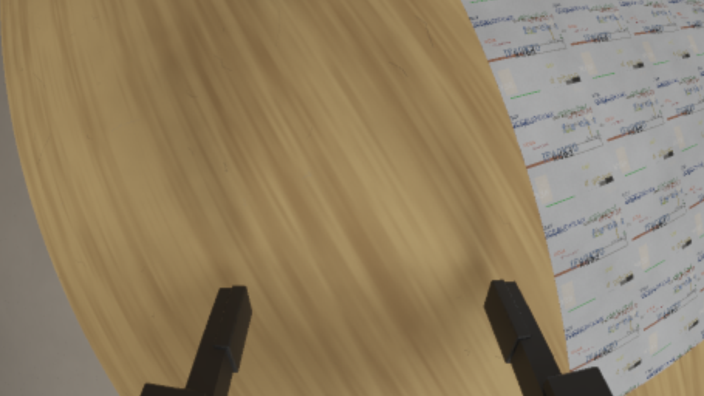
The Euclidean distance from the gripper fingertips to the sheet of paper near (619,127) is 5.8 in.
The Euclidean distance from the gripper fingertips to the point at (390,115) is 3.0 in.
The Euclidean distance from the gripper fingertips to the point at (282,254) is 1.7 in.
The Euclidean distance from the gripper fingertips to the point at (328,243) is 1.2 in.
